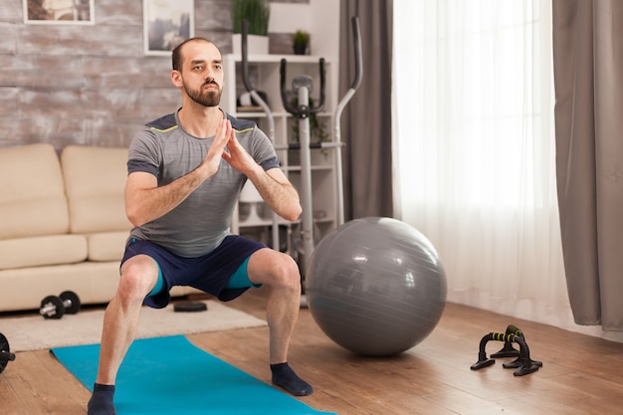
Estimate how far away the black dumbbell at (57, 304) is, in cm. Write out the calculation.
Edges: (39, 311), (80, 299)
Real size ≈ 22.6 cm
Apparent size = √((80 - 39)² + (311 - 299)²) = 43 px
Focal length ≈ 890 px
Distance from the camera = focal length × real size / apparent size = 890 × 22.6 / 43 = 467.8 cm
